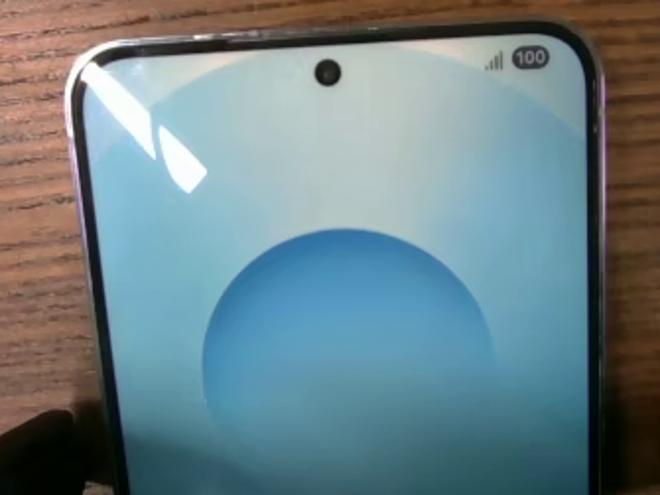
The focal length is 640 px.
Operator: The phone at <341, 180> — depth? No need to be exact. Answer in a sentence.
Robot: Judging by eye, the phone at <341, 180> is 9 cm from the camera.
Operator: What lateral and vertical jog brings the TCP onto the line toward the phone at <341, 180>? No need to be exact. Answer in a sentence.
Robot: The gripper is lined up with the phone at <341, 180> once it moves 1 cm to the left and 4 cm up.
